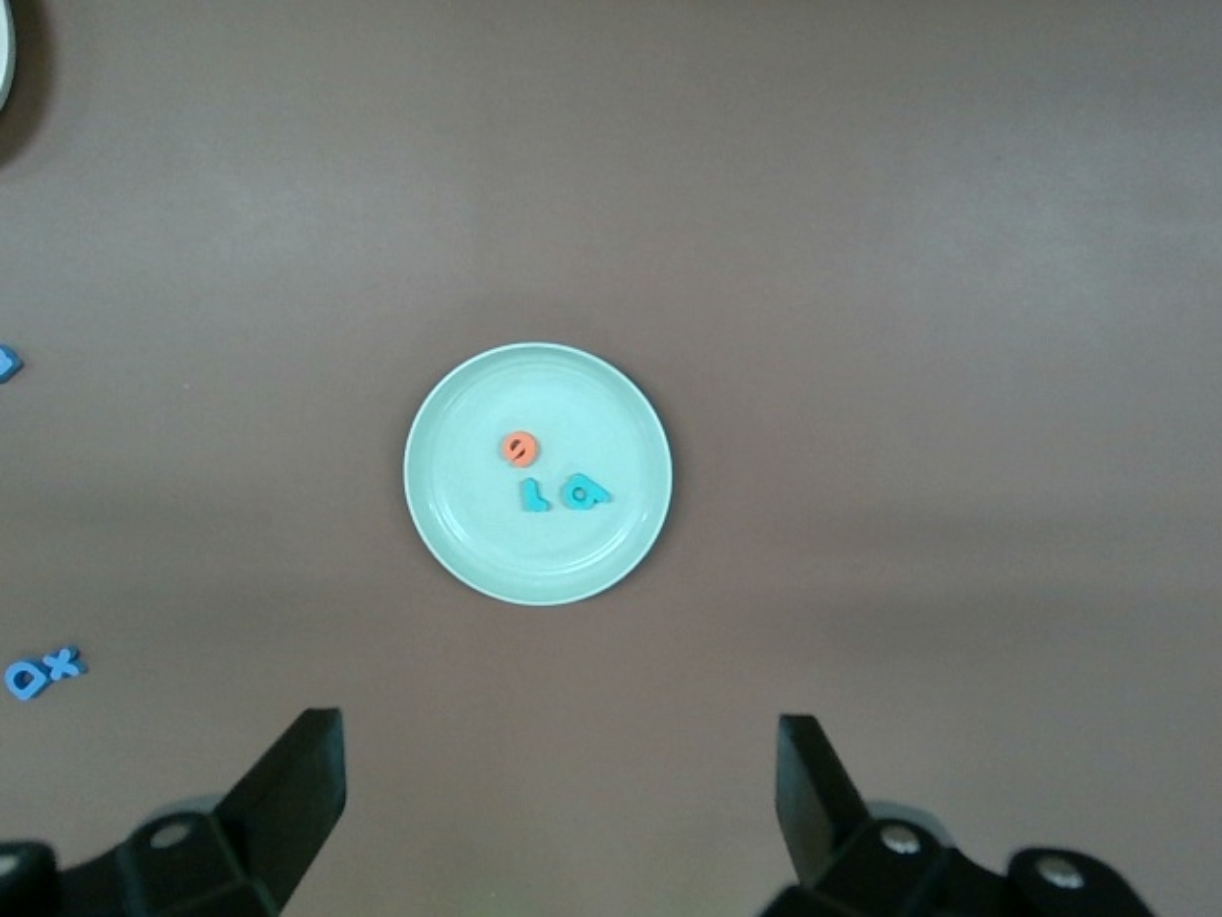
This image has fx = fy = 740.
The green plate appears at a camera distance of 57.0 cm.
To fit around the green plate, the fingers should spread 19.9 cm.
